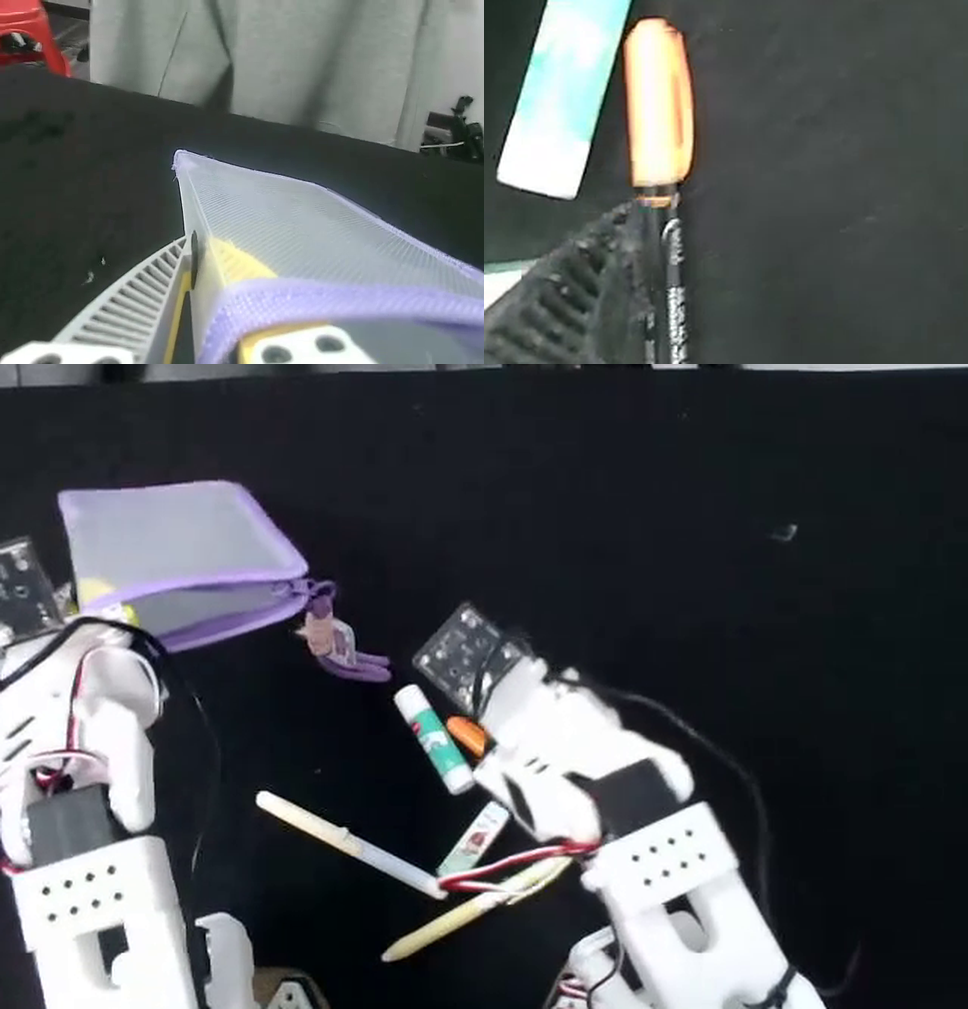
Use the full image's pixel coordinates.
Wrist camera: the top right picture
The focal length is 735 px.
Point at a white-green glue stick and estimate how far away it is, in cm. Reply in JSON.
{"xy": [580, 46], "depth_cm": 18.2}
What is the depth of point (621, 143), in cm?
20.1
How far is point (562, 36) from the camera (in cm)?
18.1
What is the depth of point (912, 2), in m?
0.223
